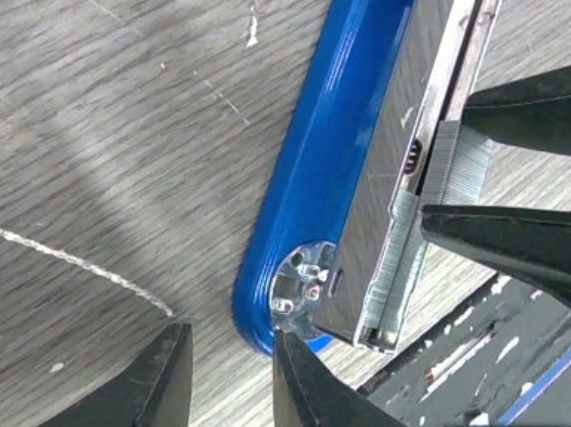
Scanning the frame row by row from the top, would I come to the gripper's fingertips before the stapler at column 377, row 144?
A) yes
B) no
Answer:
B
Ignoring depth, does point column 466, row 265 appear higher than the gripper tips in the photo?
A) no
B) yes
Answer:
B
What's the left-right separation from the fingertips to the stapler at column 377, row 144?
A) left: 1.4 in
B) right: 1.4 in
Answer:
B
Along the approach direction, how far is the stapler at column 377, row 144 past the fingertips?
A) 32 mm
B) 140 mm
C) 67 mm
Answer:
A
